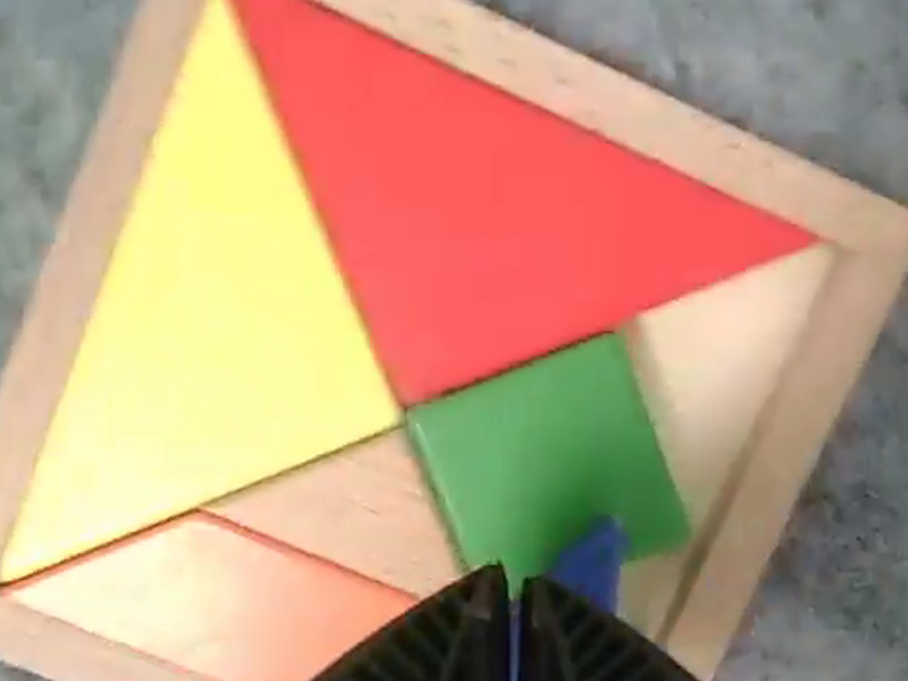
estimated width of the green square: 0.036 meters
camera depth of the green square: 0.140 meters
